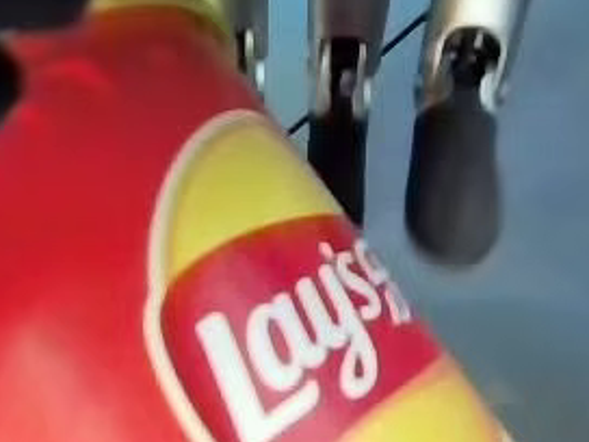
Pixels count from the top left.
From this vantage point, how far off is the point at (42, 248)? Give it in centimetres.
7.3 centimetres

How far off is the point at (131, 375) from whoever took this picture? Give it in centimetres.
6.9 centimetres

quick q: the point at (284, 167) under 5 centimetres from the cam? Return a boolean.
false

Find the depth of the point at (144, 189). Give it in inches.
3.1 inches

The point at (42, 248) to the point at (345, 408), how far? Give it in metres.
0.038 metres

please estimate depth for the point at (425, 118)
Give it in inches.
4.7 inches

